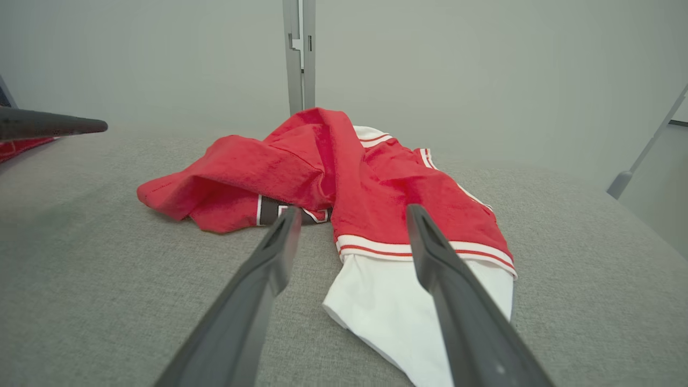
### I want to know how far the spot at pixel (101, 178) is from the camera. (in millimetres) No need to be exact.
311

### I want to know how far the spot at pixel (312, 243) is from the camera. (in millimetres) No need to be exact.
244

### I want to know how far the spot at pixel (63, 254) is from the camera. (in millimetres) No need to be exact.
220

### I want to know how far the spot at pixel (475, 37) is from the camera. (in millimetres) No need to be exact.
631

